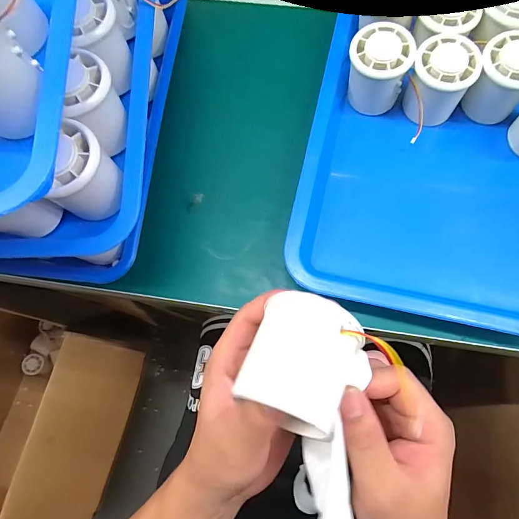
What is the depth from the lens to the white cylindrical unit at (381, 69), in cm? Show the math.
Edges: (380, 21), (380, 115)
Actual size across the view ≈ 8.9 cm
Size in pixels = 115 − 21 = 94 px
Focal length ≈ 350 px
Depth = focal length × actual size ÷ size in pixels = 350 × 8.9 ÷ 94 = 33.1 cm
